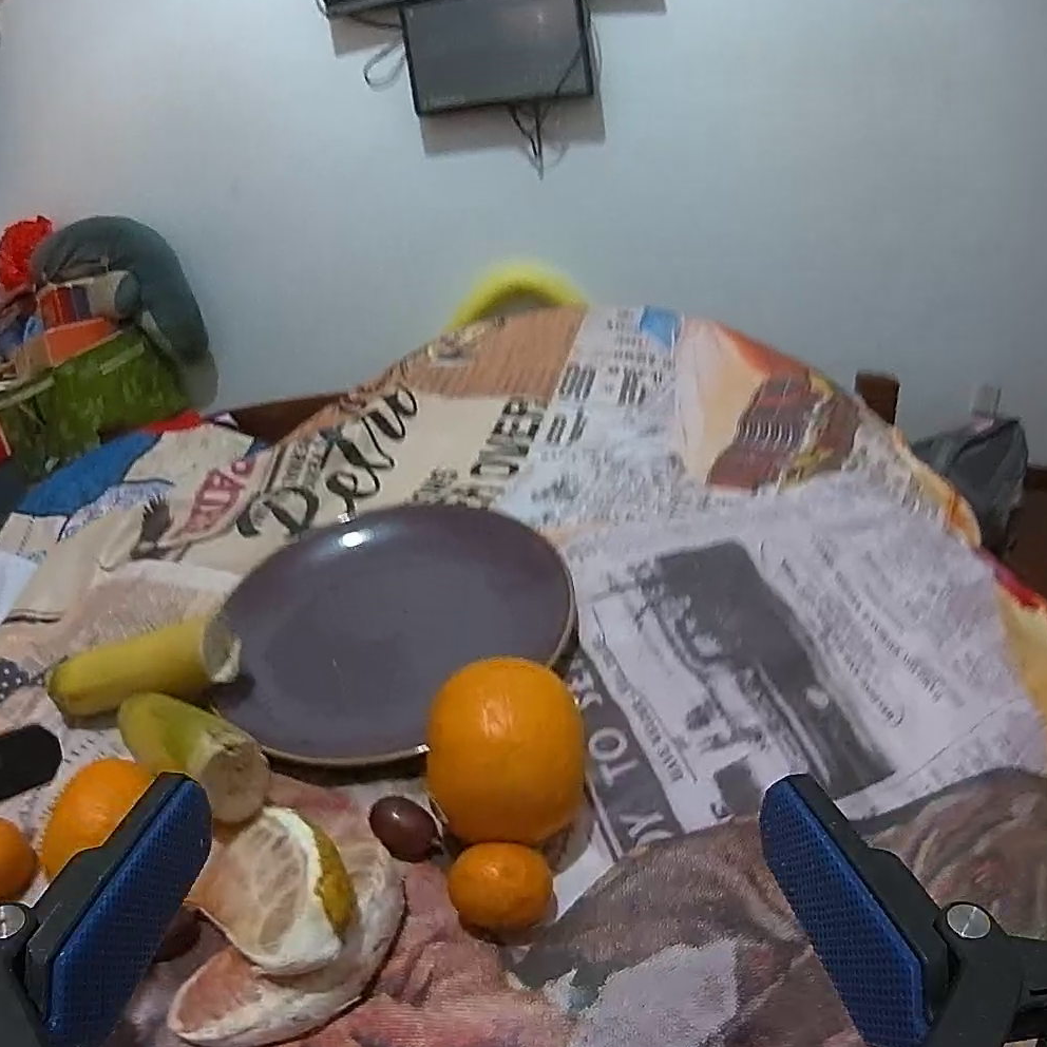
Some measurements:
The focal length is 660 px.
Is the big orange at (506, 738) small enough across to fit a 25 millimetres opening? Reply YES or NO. NO.
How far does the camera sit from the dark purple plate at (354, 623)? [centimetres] Somewhere near 34.6 centimetres.
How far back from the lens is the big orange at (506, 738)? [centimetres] I'd estimate 20.0 centimetres.
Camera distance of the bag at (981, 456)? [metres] Maybe 1.107 metres.
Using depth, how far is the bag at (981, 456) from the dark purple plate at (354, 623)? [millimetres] Around 1430 millimetres, point to point.
